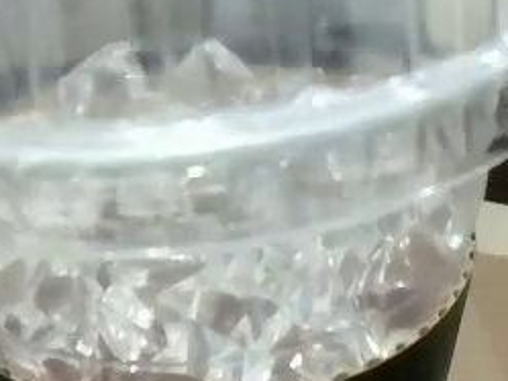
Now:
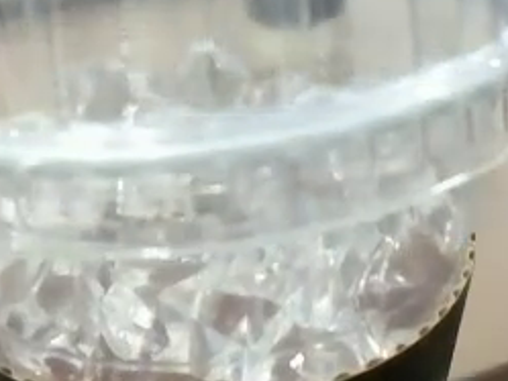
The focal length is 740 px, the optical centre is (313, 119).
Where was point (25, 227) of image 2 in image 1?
moved
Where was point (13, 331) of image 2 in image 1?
moved
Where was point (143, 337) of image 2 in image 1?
moved
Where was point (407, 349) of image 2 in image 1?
on the gripper
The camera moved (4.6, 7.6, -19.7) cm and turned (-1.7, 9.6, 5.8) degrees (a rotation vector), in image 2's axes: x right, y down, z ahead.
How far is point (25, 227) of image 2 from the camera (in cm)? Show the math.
In image 1: it moved, so can't triangulate
Depth by eye ≈ 6.8 cm
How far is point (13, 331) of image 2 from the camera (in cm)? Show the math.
In image 1: it moved, so can't triangulate
Depth by eye ≈ 8.0 cm
